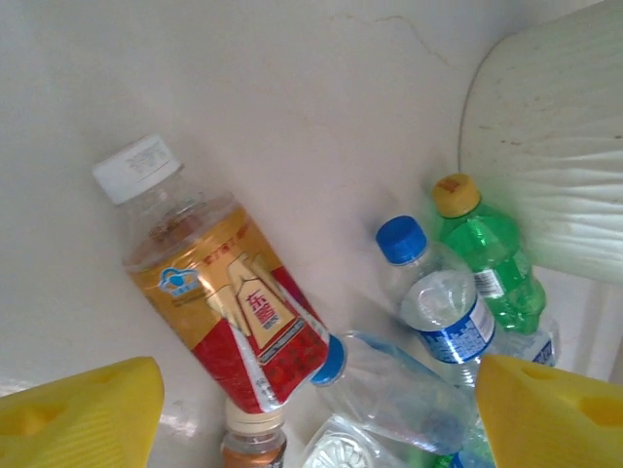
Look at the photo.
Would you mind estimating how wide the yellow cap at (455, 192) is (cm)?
3.0 cm
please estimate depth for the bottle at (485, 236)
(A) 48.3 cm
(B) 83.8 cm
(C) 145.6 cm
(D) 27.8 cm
(D)
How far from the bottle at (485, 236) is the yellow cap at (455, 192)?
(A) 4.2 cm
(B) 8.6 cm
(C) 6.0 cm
(A)
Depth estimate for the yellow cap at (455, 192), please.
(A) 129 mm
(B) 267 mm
(B)
